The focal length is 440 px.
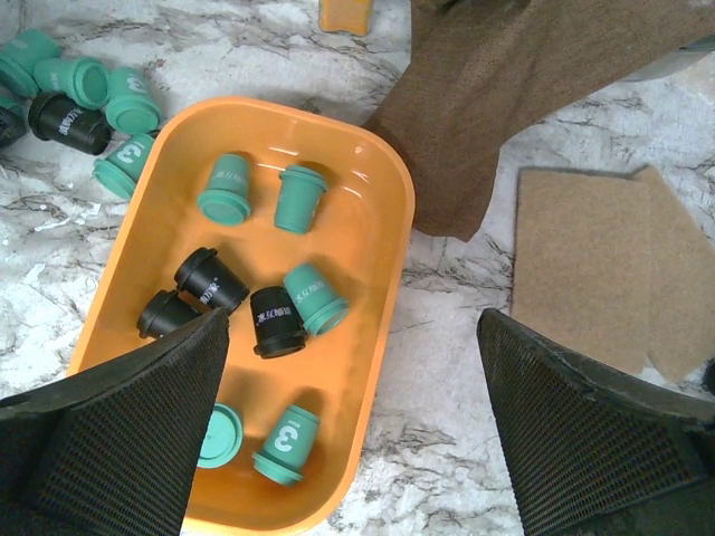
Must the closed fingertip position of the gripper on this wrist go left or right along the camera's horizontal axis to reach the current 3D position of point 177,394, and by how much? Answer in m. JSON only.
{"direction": "left", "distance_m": 0.039}

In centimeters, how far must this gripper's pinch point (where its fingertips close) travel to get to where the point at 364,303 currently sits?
16.6

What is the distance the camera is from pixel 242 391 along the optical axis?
0.299m

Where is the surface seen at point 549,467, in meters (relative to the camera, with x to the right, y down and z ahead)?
(0.042, 0.043, 0.096)

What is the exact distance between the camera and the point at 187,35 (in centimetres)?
35.4

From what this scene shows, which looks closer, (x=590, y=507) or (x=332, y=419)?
(x=590, y=507)

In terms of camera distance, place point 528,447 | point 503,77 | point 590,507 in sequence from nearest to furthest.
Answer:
1. point 590,507
2. point 528,447
3. point 503,77

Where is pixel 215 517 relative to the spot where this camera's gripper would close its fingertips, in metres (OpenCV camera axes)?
(-0.071, 0.112, 0.080)

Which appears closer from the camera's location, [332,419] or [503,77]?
[503,77]

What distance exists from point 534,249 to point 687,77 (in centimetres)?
23.6

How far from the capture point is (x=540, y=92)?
306 millimetres

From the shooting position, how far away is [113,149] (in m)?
0.328

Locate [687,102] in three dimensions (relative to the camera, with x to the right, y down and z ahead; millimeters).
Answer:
(293, -151, 388)

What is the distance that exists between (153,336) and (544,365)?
9.86 inches

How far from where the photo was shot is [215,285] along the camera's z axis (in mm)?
282

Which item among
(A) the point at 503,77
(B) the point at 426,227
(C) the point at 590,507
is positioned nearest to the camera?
(C) the point at 590,507

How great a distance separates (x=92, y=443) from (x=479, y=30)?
266 millimetres

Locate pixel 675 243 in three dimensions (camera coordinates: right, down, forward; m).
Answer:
(0.250, -0.021, 0.345)

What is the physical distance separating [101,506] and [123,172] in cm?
26.5

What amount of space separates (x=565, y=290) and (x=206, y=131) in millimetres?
280

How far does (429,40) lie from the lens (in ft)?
0.959

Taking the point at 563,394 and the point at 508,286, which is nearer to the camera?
the point at 563,394

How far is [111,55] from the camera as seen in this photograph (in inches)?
13.52

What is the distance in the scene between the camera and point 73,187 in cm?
31.9

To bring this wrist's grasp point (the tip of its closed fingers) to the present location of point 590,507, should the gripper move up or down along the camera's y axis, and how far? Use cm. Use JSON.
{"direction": "down", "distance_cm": 2.5}

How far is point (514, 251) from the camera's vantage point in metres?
0.344

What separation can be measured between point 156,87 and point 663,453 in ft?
1.264
